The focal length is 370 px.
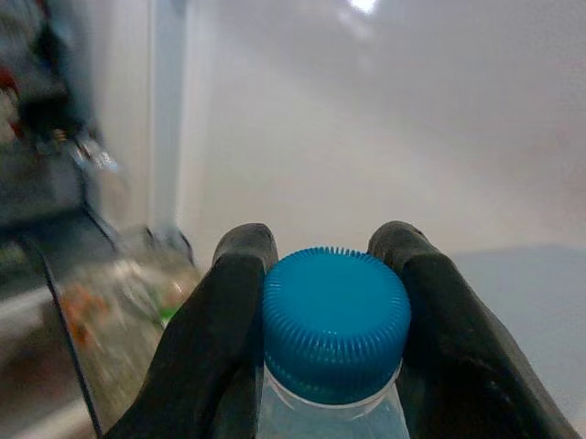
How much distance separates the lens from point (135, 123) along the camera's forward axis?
36.1 cm

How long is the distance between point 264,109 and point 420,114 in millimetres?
110

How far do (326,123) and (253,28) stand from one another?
0.081 meters

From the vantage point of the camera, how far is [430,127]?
0.195 metres

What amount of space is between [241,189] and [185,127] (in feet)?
0.248

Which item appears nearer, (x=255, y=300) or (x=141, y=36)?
(x=255, y=300)

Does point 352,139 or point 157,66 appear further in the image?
point 157,66

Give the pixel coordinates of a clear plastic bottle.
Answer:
(336,339)

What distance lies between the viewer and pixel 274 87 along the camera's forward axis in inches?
9.84

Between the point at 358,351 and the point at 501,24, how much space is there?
168 mm

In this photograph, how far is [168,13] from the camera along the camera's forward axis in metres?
0.280

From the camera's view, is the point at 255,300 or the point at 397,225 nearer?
the point at 255,300

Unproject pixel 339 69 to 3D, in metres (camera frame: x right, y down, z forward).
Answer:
(0.028, -0.085, 0.218)

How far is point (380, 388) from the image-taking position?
0.067 meters

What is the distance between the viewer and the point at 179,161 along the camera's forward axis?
338mm

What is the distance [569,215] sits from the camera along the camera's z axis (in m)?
0.168

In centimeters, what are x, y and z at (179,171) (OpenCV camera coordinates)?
(-10.4, -3.9, 34.2)

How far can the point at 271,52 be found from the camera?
0.796 feet
